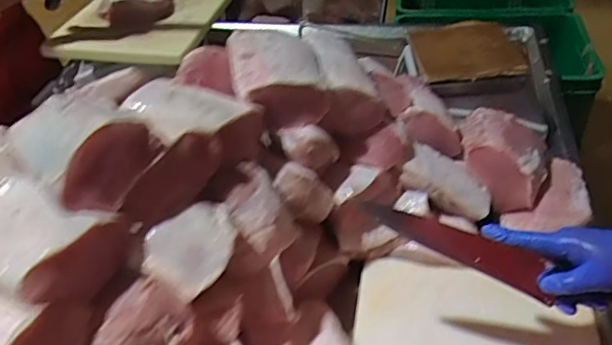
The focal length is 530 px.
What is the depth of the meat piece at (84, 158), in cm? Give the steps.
Endpoints: (24, 116), (121, 206)
True size ≈ 13.7 cm
Size in pixels = √((121 - 24)² + (206 - 116)²) = 132 px
Distance from the camera = focal length × true size / size in pixels = 530 × 13.7 / 132 = 55.0 cm
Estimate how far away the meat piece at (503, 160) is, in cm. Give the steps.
Endpoints: (500, 110), (500, 213)
True size ≈ 16.0 cm
Size in pixels = 213 - 110 = 103 px
Distance from the camera = focal length × true size / size in pixels = 530 × 16.0 / 103 = 82.3 cm
